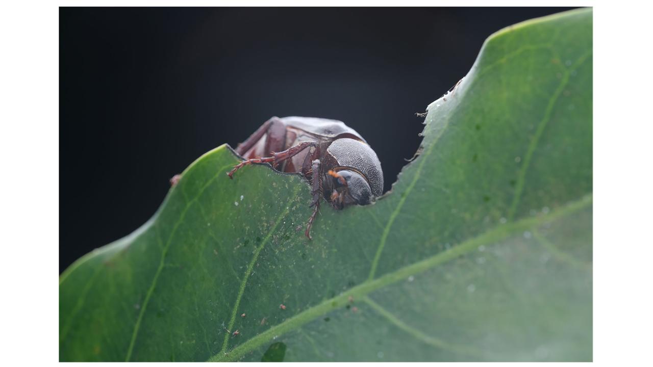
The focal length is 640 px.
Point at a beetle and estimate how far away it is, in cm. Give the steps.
Pixel: (318, 159)
Endpoints: (251, 134), (382, 184)
Span in the image = √((382 - 251)² + (184 - 134)²) = 140 px
Real span ≈ 1.4 cm
Distance = focal length × real span / span in the image = 640 × 1.4 / 140 = 6.4 cm
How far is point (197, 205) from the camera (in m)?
0.049
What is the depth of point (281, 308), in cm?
4.4
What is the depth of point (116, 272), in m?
0.051
